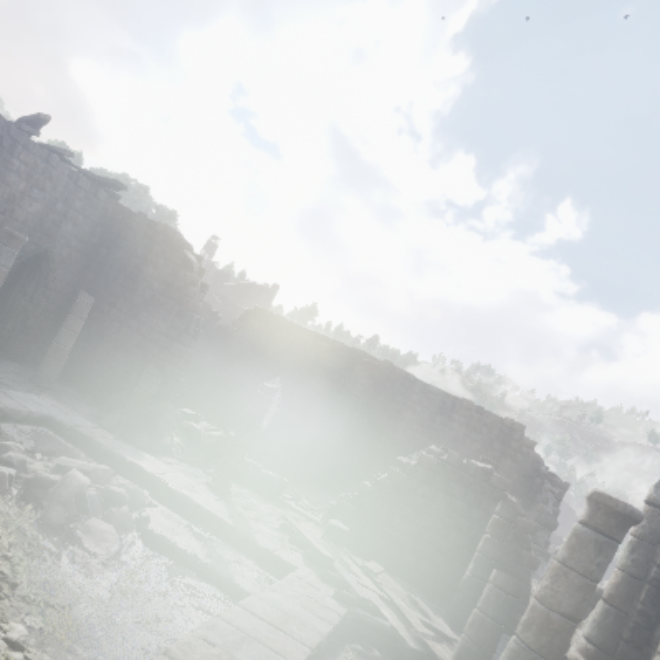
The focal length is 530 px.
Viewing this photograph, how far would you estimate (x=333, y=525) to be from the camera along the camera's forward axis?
43.3 feet

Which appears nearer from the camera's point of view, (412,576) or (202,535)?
(202,535)

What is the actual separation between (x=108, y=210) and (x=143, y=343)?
5392 millimetres

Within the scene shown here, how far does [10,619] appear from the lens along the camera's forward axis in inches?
203

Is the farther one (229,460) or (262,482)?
(262,482)

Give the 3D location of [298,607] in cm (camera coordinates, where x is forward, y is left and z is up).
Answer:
(816, 52, -447)

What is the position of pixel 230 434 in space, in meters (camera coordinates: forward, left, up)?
(19.60, 3.81, -4.01)

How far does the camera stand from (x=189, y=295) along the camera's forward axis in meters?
19.0

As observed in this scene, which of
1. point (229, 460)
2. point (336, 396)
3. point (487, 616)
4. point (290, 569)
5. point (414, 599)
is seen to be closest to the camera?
point (487, 616)

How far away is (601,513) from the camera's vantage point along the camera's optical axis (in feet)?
20.3

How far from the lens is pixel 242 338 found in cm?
2870

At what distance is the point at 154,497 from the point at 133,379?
8281 mm

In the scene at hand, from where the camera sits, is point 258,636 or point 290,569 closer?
point 258,636

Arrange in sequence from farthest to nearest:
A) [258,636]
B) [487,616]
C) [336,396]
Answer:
1. [336,396]
2. [487,616]
3. [258,636]

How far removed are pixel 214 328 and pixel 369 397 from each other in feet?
31.1

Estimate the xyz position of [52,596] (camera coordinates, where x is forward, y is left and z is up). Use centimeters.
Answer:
(603, 341, -327)

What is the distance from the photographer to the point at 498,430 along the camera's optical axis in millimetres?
25096

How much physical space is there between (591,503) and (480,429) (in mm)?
19548

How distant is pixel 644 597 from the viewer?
932 centimetres

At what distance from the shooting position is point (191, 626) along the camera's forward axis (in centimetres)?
717

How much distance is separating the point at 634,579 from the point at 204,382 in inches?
887

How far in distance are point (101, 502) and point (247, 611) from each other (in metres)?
3.60

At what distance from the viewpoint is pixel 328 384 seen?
27157mm
